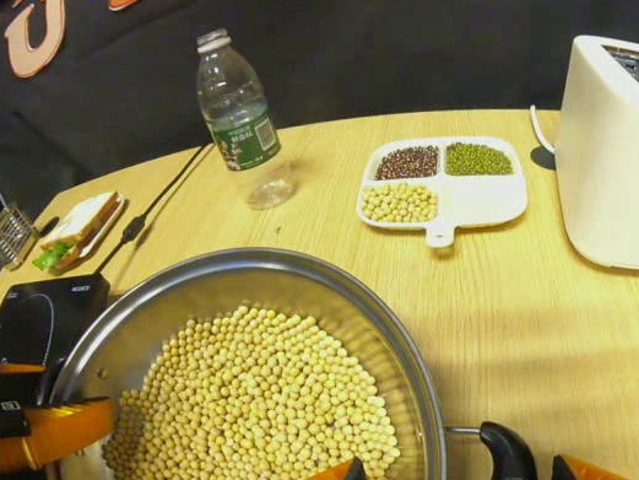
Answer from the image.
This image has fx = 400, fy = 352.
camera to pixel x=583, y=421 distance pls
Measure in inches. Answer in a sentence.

The estimated depth of pixel x=583, y=421 from the camera is 6.1 in.

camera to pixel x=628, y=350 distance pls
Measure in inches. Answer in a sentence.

The estimated depth of pixel x=628, y=350 from the camera is 6.9 in.

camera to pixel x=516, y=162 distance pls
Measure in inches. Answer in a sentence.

The estimated depth of pixel x=516, y=162 from the camera is 13.3 in.

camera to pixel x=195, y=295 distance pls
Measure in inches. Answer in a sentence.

The estimated depth of pixel x=195, y=295 from the camera is 10.2 in.

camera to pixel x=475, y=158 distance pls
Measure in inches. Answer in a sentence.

The estimated depth of pixel x=475, y=158 from the camera is 14.1 in.

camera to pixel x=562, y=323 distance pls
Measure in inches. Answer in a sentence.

The estimated depth of pixel x=562, y=323 from the camera is 8.2 in.

